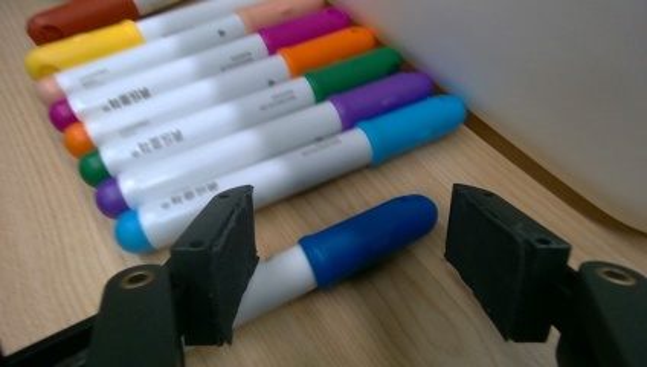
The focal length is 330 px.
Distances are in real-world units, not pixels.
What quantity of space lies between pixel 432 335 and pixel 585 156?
0.078 metres

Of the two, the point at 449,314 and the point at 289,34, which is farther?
the point at 289,34

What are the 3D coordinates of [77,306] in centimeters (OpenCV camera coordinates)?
(-7.6, 3.8, 10.2)

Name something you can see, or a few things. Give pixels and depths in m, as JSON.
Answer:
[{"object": "dark-blue marker", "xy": [365, 236], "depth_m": 0.105}]

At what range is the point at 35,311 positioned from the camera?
3.98 inches

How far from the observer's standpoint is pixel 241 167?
117 mm

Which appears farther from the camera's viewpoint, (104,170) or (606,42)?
(104,170)

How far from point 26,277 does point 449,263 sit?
0.458ft

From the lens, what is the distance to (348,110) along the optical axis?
0.129 m

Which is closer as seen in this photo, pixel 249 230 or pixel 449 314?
pixel 249 230

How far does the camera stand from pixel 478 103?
5.17 inches

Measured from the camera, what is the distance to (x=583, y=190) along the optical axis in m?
0.118

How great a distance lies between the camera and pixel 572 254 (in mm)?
118

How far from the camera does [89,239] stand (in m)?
0.113

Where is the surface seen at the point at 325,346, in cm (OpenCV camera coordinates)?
(0.1, 4.9, 10.0)

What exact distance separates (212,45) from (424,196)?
0.374 feet

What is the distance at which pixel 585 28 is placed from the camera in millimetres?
90

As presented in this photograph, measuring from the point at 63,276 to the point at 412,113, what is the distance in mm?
134
